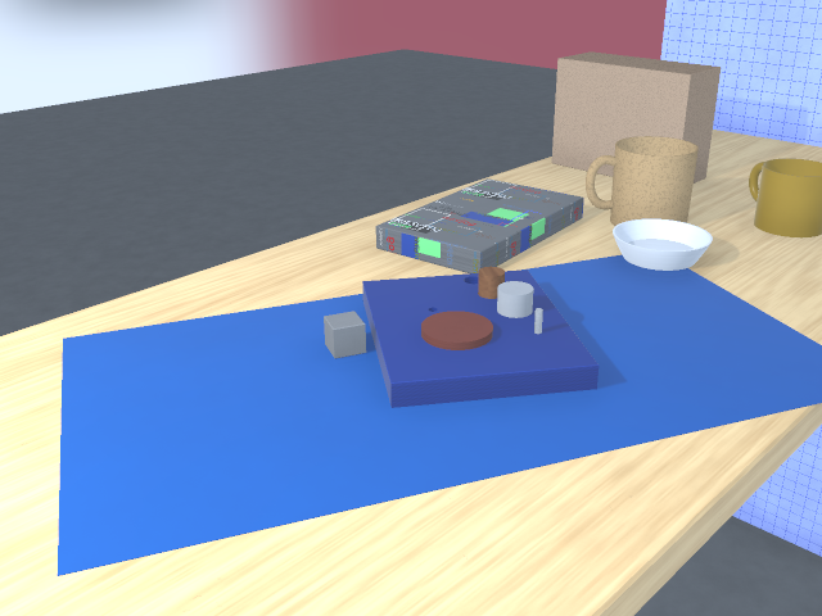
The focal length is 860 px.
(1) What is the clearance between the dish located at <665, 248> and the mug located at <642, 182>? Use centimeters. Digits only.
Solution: 2
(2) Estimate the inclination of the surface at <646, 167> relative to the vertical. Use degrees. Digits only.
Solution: 1
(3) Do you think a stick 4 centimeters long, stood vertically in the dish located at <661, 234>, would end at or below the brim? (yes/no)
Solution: No.
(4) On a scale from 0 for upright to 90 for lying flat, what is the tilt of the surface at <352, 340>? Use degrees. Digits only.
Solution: 0
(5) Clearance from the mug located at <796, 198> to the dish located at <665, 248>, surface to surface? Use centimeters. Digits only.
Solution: 10
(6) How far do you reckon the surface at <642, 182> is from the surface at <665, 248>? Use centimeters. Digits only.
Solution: 8
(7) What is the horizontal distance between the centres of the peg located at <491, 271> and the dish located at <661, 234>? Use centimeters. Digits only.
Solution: 22
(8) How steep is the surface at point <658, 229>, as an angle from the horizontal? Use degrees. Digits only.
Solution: 63
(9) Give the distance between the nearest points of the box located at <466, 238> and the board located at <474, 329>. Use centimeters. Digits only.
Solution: 4
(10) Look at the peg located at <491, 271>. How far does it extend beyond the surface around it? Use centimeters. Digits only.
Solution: 2
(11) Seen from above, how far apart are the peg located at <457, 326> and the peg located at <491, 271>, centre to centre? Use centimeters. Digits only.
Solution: 8
